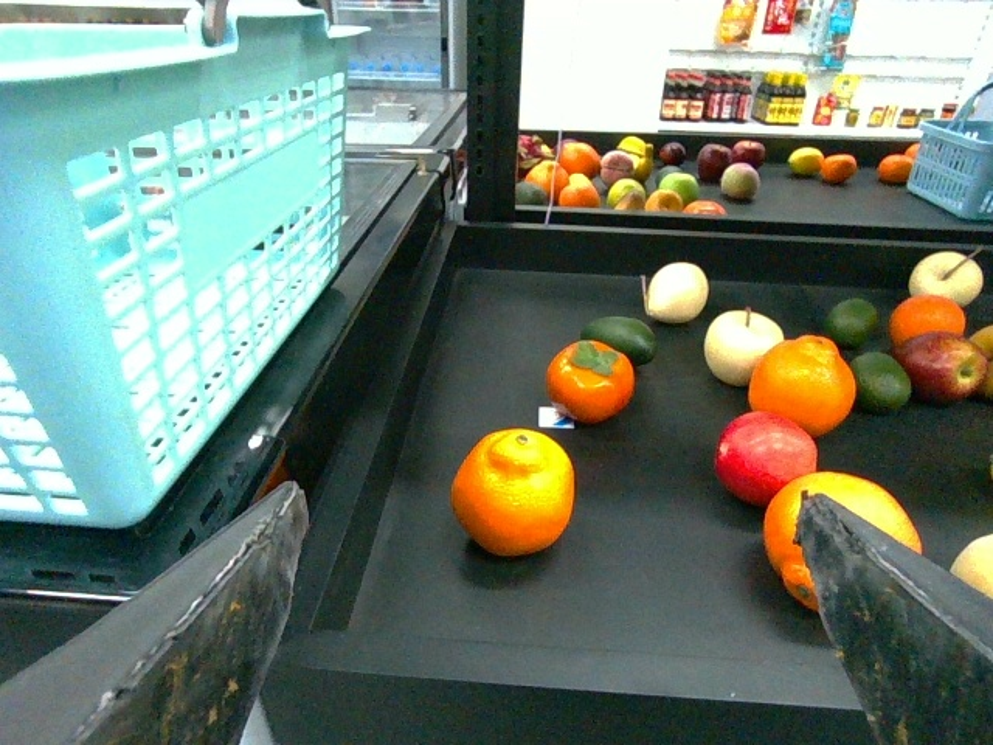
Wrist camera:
**Give me the width of the knobbly orange near (514, 492), please.
1. 66 millimeters
2. 145 millimeters
3. 98 millimeters**
3.

**Distance from the knobbly orange near (514, 492) to the turquoise basket near (155, 264)?
1. 95 millimeters
2. 291 millimeters
3. 166 millimeters
4. 510 millimeters**
2.

**Could you figure out which of the turquoise basket near (155, 264) and the knobbly orange near (514, 492) is farther away?
1. the knobbly orange
2. the turquoise basket**
1.

